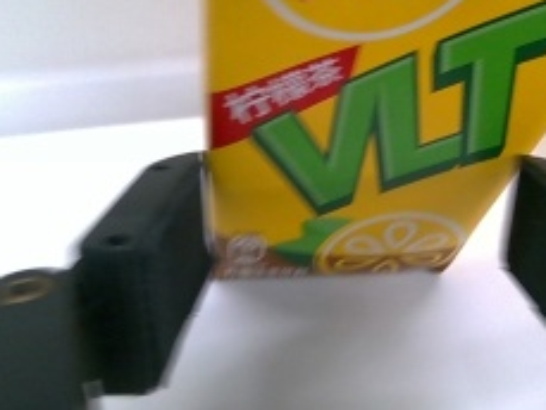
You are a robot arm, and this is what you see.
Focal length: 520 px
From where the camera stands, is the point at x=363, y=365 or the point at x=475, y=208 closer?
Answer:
The point at x=475, y=208.
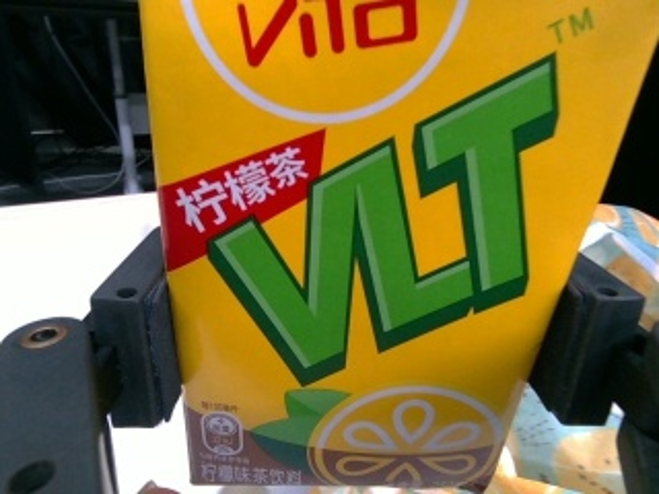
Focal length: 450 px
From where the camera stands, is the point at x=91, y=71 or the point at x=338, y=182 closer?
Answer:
The point at x=338, y=182.
